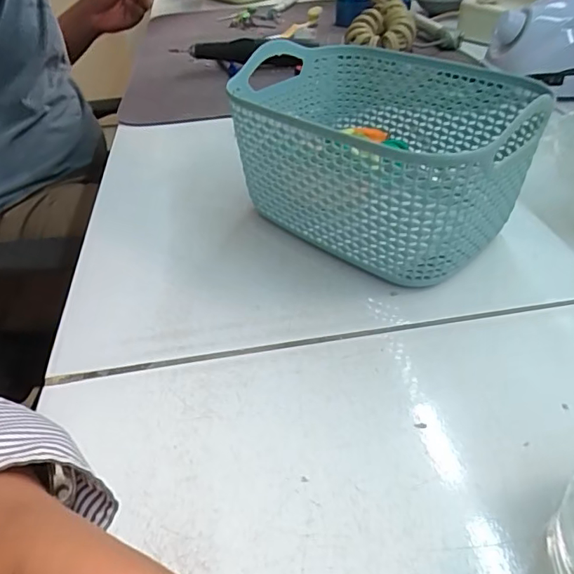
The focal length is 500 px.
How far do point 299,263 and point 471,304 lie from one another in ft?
0.318

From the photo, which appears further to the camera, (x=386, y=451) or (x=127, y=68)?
(x=127, y=68)

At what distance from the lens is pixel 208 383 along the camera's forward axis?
0.230m

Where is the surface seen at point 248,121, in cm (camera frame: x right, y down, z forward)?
(-2.1, -9.1, 27.1)

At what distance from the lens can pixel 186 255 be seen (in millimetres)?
315

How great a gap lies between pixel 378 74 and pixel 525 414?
0.748 ft

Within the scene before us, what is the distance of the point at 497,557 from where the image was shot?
0.539 ft

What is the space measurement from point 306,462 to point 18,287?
1.581 feet

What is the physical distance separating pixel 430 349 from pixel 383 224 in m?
0.064

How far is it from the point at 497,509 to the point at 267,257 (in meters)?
0.179

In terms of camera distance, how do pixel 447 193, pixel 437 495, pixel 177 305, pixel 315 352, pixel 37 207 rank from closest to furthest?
pixel 437 495 → pixel 447 193 → pixel 315 352 → pixel 177 305 → pixel 37 207

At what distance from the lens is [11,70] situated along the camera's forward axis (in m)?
0.630

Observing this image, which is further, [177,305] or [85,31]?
[85,31]

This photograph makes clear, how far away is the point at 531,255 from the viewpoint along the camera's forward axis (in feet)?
0.937

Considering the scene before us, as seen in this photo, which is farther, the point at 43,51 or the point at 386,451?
the point at 43,51

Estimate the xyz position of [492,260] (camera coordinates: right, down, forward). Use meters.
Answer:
(0.117, -0.015, 0.283)

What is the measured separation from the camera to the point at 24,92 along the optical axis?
0.646 metres

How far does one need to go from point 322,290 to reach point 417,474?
11.3 centimetres

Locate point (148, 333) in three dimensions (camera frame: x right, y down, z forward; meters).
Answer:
(-0.071, 0.024, 0.256)

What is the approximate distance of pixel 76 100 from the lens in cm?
75.4

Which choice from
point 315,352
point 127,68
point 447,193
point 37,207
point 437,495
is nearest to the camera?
point 437,495

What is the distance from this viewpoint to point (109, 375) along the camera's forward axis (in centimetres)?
23.8

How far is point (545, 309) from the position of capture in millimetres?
252
